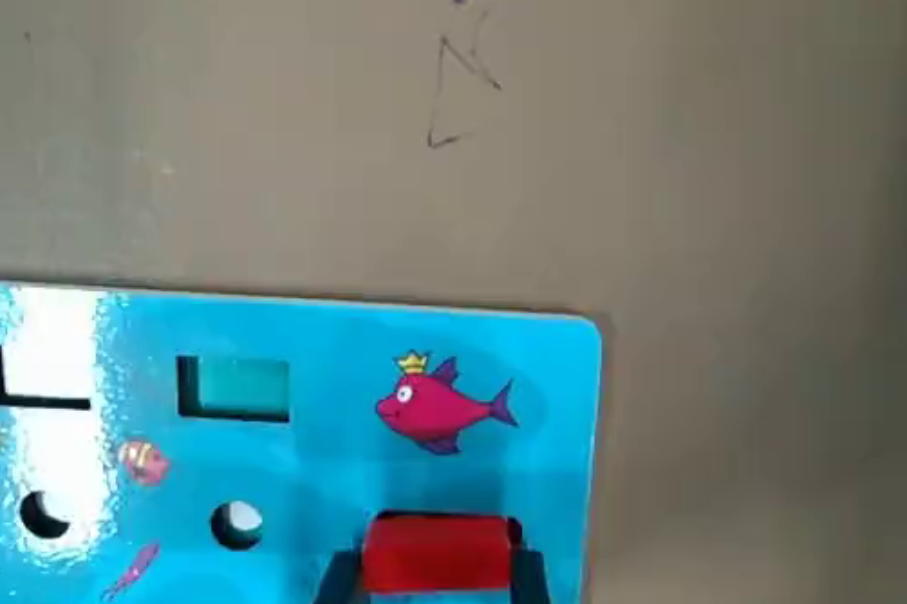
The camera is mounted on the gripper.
**Question:** I need the length of the red block.
**Answer:** Maybe 3 centimeters.

**Question:** Give the depth of the red block relative to the camera.
**Answer:** Somewhere near 15 centimeters.

